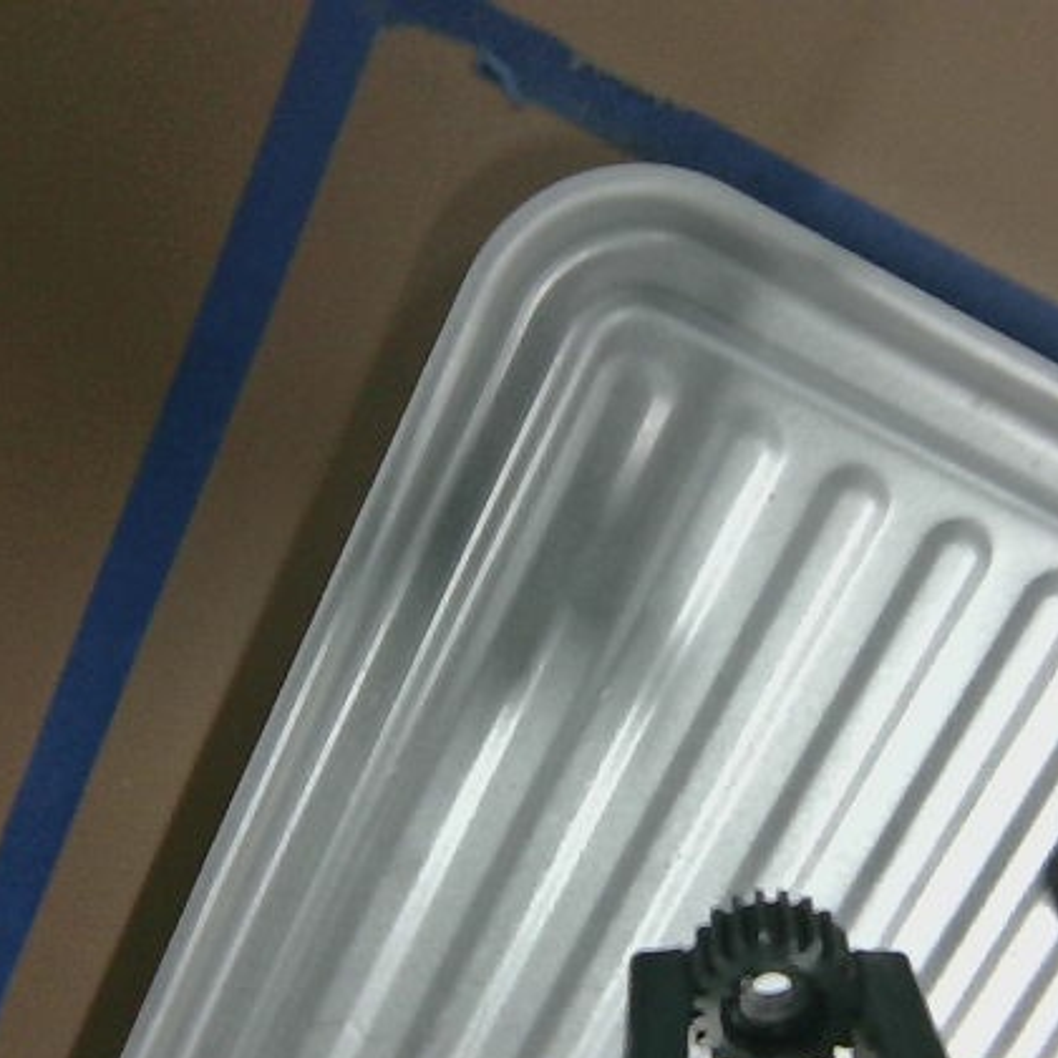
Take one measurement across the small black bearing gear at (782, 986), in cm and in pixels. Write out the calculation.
True size ≈ 2.0 cm
Edges: (695, 992), (856, 981)
Size in the image = √((856 - 695)² + (992 - 981)²) = 161 px
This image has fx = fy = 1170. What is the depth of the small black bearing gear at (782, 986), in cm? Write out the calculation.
Distance = focal length · true size / size in the image = 1170 · 2.0 / 161 = 14.5 cm
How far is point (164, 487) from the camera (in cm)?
21.3
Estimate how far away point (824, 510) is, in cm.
22.7
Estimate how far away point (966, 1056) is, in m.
0.26
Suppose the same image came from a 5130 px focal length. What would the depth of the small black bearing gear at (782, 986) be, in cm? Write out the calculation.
Distance = focal length · true size / size in the image = 5130 · 2.0 / 161 = 63.7 cm
